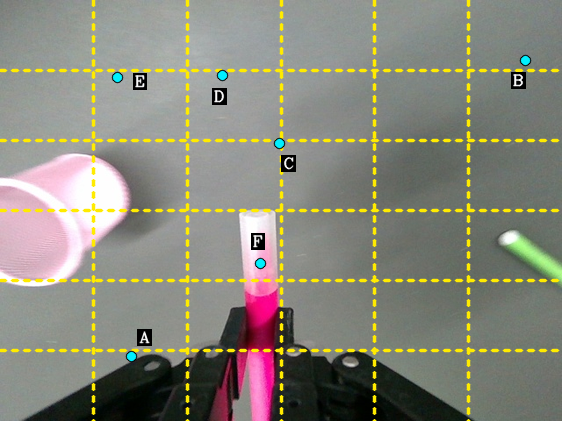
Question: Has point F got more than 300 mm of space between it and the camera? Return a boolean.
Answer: False

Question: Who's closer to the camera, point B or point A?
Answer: Point B

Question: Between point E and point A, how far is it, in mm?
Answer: 329 mm

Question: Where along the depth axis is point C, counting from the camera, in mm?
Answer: 323 mm

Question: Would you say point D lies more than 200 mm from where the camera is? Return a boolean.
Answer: True

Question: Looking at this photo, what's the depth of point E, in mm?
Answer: 300 mm

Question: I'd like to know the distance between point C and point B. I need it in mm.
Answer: 227 mm

